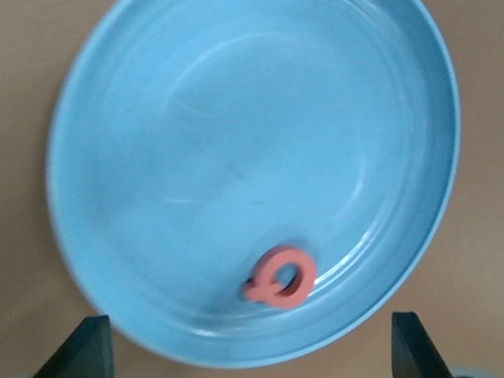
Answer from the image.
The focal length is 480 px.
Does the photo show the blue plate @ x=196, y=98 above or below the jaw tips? Above.
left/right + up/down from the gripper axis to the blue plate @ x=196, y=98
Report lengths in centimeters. 2.7 centimeters left and 7.6 centimeters up.
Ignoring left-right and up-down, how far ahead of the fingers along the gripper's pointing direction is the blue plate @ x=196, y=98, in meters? 0.055 meters.
